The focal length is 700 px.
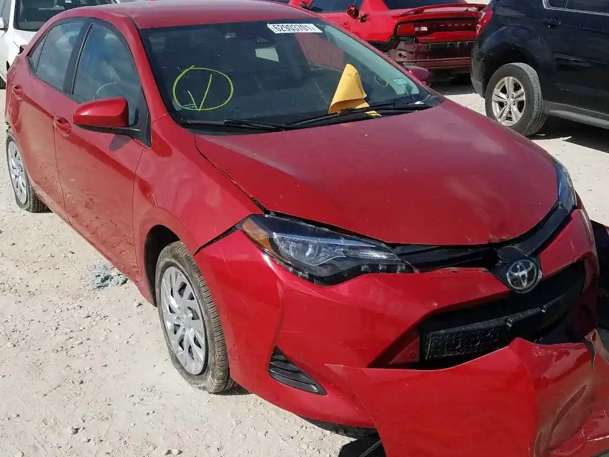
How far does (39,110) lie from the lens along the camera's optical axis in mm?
4489

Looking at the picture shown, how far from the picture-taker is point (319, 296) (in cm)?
244

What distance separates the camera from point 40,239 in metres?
5.12

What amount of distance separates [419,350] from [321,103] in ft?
5.23

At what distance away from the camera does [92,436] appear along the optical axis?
301 cm

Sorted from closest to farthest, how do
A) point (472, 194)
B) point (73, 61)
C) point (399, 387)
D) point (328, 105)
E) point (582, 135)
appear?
point (399, 387)
point (472, 194)
point (328, 105)
point (73, 61)
point (582, 135)

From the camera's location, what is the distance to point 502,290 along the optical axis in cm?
246

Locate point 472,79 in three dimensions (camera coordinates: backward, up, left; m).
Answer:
(-8.15, 1.71, -1.94)

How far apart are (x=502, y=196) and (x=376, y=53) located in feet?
5.69

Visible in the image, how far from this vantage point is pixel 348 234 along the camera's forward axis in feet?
8.34

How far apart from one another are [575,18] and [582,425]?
5474 mm

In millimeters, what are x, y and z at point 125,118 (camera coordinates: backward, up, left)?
(-3350, 529, 860)

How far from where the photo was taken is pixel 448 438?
2.35m

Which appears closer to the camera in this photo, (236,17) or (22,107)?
(236,17)

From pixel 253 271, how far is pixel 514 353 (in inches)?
37.5

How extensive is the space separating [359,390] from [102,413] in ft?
4.53

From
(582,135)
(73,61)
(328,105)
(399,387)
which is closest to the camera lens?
(399,387)

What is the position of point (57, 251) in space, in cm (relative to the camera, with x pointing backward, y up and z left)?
(-490, -16, 174)

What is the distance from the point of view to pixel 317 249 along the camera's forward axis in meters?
2.52

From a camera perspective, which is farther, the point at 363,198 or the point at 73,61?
the point at 73,61

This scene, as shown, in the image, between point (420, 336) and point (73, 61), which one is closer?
point (420, 336)

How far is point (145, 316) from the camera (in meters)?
3.95

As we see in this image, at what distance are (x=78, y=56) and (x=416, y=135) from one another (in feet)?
7.11
